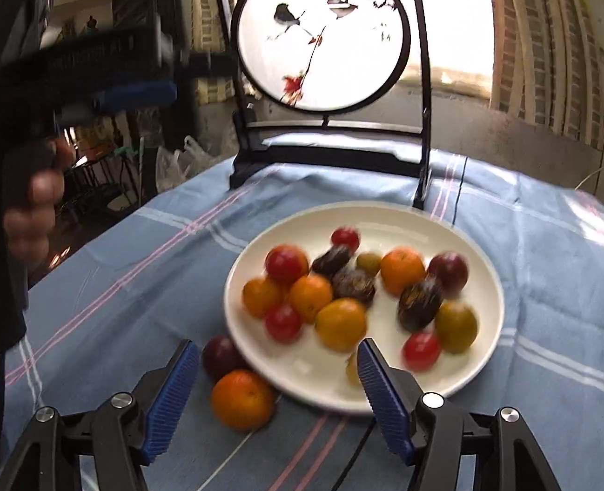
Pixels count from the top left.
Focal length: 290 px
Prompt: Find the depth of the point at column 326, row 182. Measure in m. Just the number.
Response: 0.499

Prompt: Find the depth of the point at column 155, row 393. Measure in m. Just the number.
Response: 0.072

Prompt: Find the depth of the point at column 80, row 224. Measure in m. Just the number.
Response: 2.361

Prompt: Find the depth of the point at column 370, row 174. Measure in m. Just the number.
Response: 0.521

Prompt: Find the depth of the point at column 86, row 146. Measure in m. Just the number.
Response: 2.178

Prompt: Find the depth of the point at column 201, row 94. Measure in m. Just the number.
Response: 1.082

